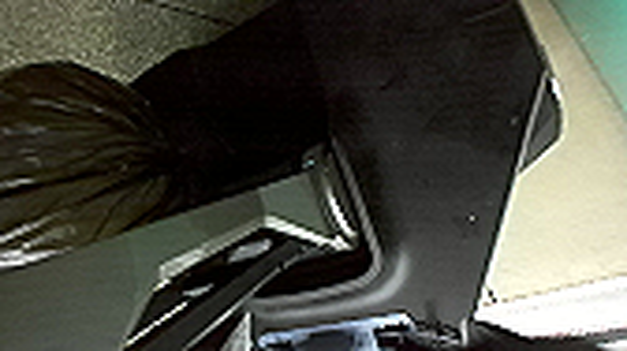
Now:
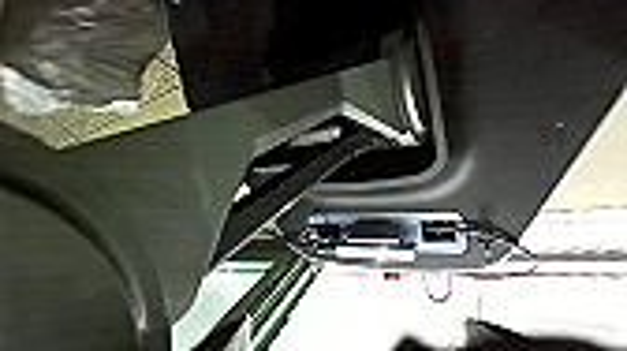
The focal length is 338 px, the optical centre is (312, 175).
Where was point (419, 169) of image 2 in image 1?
[357, 274]
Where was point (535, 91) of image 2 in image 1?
[444, 189]
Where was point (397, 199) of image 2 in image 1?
[344, 306]
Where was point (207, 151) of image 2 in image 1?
[94, 283]
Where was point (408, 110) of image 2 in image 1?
[335, 216]
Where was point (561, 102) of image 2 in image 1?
[468, 197]
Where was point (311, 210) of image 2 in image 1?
[262, 329]
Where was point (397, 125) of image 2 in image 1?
[326, 231]
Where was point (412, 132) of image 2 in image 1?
[343, 236]
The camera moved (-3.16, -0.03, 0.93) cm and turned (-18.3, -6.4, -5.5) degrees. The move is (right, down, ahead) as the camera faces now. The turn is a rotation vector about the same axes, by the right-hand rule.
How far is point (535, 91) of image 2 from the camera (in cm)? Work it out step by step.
Match in image 1: (444, 189)
Lens distortion: small
With the camera's turn undone = (444, 189) rotated by (18.3, 6.4, 5.5) degrees = (499, 92)
Parallax in x = 499 - 535 = -36 px
Pixels from centre = 499 - 312 = 187 px
Depth = (focal length * move right - pixels from centre * move ahead) / parallax = (338 * (-3.16) - 187 * 0.93) / (-36) = (-1068.08 - 173.91) / (-36) = -1241.99 / (-36) = 34.5 cm
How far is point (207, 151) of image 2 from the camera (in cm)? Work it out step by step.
Match in image 1: (94, 283)
Lens distortion: small
With the camera's turn undone = (94, 283) rotated by (18.3, 6.4, 5.5) degrees = (148, 151)
Parallax in x = 148 - 207 = -59 px
Pixels from centre = 148 - 312 = -164 px
Depth = (focal length * move right - pixels from centre * move ahead) / parallax = (338 * (-3.16) - (-164) * 0.93) / (-59) = (-1068.08 - (-152.52)) / (-59) = -915.56 / (-59) = 15.5 cm
